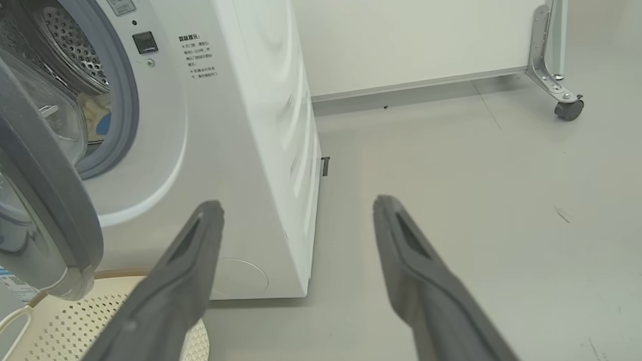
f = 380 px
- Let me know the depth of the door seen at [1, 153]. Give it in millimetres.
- ~239 millimetres
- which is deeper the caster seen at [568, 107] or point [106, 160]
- the caster seen at [568, 107]
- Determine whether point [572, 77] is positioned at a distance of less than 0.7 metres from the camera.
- no
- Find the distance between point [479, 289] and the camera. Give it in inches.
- ~25.2 inches
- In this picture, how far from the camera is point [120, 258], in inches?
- ~23.8 inches
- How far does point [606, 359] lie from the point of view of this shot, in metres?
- ~0.528 metres
